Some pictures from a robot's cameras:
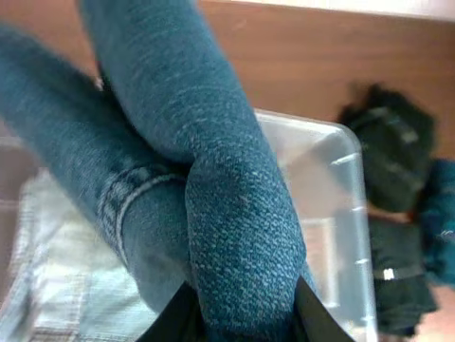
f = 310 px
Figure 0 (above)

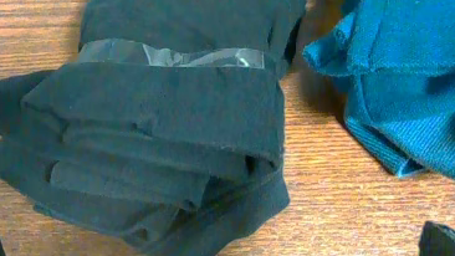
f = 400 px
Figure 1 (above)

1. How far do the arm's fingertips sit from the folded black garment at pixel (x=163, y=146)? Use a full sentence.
From the end effector fingertips to the folded black garment at pixel (x=163, y=146) it is 7.2 cm.
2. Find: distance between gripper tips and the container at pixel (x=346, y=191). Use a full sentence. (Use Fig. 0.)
The gap between the jaw tips and the container at pixel (x=346, y=191) is about 24.6 cm.
